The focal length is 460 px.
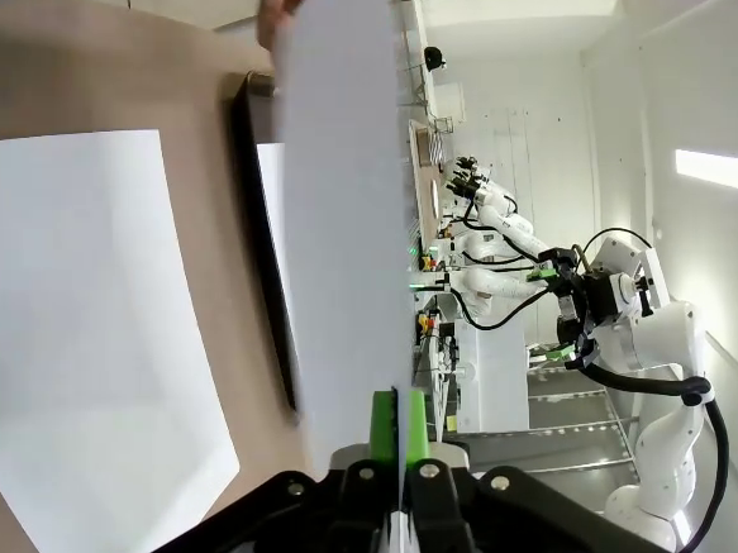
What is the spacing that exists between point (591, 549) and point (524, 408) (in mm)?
2087

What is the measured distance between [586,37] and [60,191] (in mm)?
4239

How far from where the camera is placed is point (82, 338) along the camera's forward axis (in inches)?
9.03

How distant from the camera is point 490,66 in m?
4.013

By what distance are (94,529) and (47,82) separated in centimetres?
26.3

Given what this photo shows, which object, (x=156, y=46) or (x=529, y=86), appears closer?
(x=156, y=46)

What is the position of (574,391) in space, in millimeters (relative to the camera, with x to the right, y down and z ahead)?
(2068, 1166, 4210)

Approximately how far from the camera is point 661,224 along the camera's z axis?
2.992 m

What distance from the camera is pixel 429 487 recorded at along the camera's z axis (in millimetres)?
104

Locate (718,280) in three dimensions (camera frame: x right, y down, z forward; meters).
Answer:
(2.174, 0.025, 2.266)

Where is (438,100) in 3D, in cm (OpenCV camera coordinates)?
(67.6, -171.8, 421.2)

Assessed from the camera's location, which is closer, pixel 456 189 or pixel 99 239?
pixel 99 239

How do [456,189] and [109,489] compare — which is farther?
[456,189]

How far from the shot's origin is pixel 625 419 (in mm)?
3764

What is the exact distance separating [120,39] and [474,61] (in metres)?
4.396

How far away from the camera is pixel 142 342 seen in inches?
11.06

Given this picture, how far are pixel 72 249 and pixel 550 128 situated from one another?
4590 millimetres

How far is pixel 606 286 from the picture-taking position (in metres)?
0.530

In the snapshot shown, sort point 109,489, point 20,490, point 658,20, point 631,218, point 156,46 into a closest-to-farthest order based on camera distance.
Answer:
point 20,490
point 109,489
point 156,46
point 658,20
point 631,218

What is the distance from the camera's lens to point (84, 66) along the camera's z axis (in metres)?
0.227

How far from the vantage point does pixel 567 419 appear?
12.870 feet

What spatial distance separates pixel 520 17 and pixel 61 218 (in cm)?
369.0

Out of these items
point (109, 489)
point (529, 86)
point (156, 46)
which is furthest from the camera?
point (529, 86)
